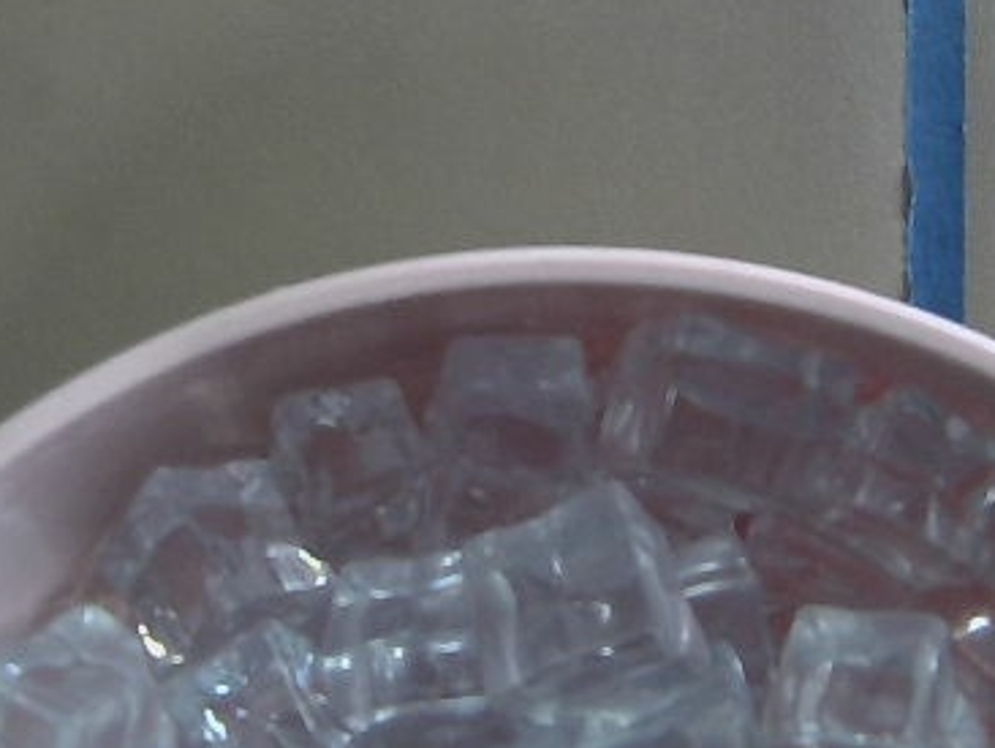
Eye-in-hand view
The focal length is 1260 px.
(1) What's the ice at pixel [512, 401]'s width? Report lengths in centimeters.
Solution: The ice at pixel [512, 401]: about 2.2 centimeters.
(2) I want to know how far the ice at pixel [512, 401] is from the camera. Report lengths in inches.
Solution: About 6.9 inches.
